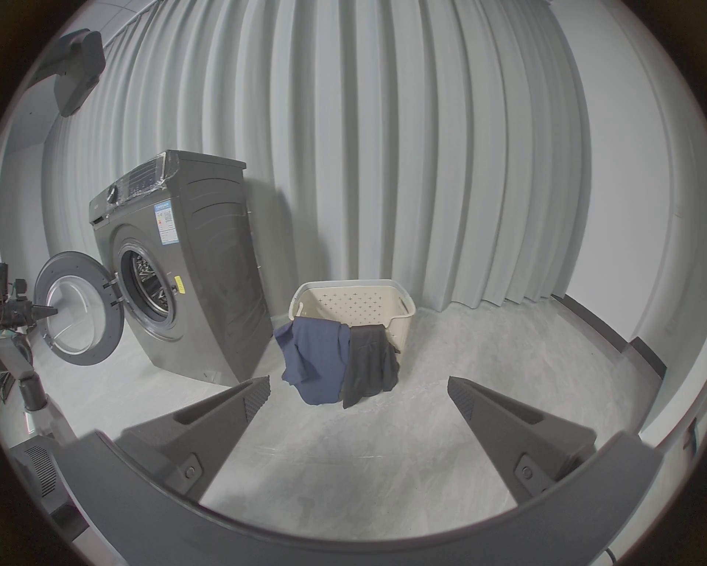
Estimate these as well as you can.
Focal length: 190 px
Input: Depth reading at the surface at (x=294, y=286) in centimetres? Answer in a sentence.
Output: The scene depth at the surface at (x=294, y=286) is 103.7 cm.
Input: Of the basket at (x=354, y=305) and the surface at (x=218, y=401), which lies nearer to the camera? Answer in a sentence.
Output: Between the basket at (x=354, y=305) and the surface at (x=218, y=401), the lens is nearest to the surface at (x=218, y=401).
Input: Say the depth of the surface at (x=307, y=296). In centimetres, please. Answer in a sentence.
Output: The image puts the surface at (x=307, y=296) at a depth of 71.2 cm.
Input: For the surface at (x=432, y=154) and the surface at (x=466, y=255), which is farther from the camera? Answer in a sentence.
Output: Comparing the surface at (x=466, y=255) and the surface at (x=432, y=154), the more distant object is the surface at (x=466, y=255).
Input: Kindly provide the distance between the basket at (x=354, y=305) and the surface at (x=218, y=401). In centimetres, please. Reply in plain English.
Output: Straight-line distance, the basket at (x=354, y=305) to the surface at (x=218, y=401): 71.9 cm.
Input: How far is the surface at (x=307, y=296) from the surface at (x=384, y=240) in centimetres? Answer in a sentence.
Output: The real-world distance between the surface at (x=307, y=296) and the surface at (x=384, y=240) is approximately 46.5 cm.
